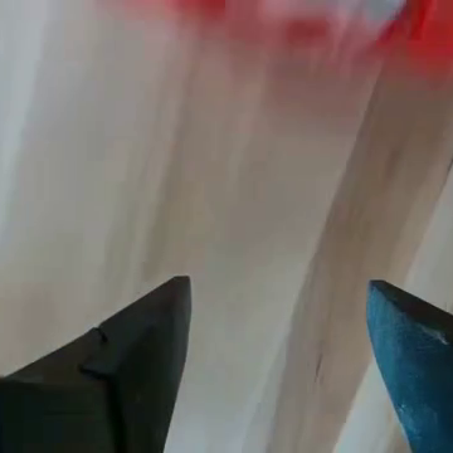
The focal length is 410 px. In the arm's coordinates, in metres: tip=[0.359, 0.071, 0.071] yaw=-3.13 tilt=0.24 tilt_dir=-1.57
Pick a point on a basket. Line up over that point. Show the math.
Basket: at (308, 23)
Where the gripper would land: (272, 257)
Error right in the picture ≈ 0.014 m
Error up in the picture ≈ 0.094 m
Picture right, in the arm's axes = (cos(yaw), sin(yaw)) = (cos(-3.13), sin(-3.13)) = (-1.000, -0.012)
Picture up, in the arm's axes = (-sin(yaw), cos(yaw)) = (0.012, -1.000)
Move = error right × picture right + error up × picture up = 0.014 × (-1.000, -0.012) + 0.094 × (0.012, -1.000) = (-0.013, -0.094) m
Goal = tip + move = (0.359, 0.071) + (-0.013, -0.094) = (0.346, -0.023) m
Length of the move = √((-0.013)² + (-0.094)²) = 0.095 m
Lined up before the move (within 0.02 m)? 0.095 ≥ 0.02, so no
